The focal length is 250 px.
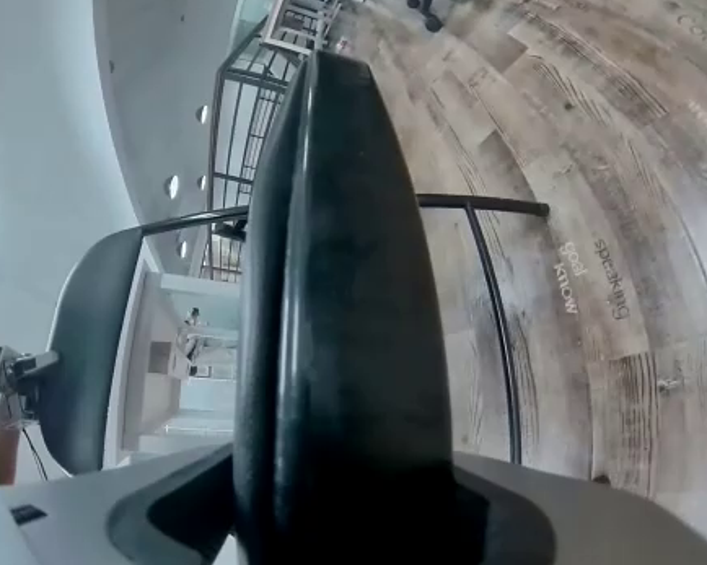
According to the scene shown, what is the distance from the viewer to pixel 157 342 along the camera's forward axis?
644 millimetres

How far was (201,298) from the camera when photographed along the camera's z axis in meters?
0.72

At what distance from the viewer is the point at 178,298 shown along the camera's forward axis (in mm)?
683

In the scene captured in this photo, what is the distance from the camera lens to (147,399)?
2.118ft
